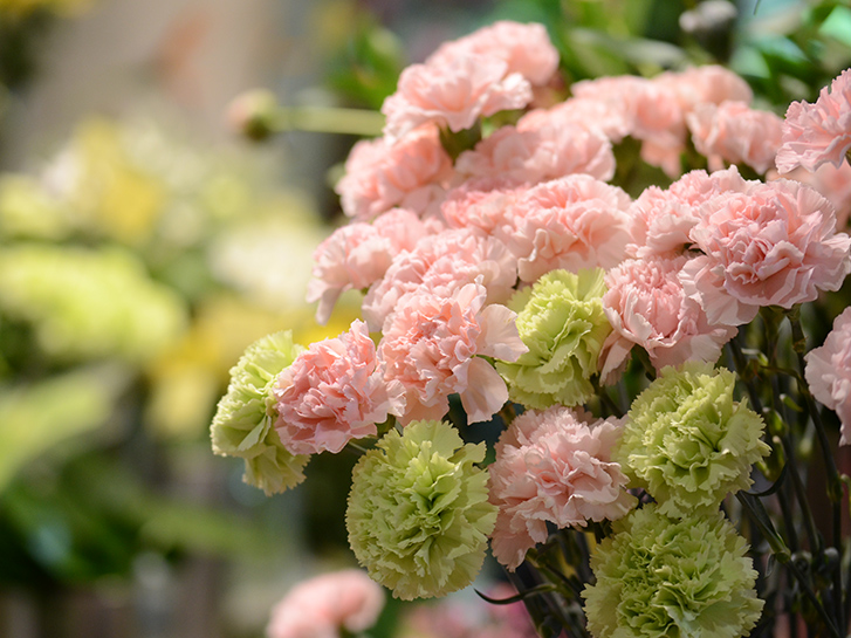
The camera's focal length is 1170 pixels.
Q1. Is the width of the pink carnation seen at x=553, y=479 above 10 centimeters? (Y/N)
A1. N

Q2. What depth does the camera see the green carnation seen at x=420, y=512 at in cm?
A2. That's 44.2 centimeters.

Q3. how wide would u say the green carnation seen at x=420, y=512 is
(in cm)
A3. 5.6 centimeters, roughly.

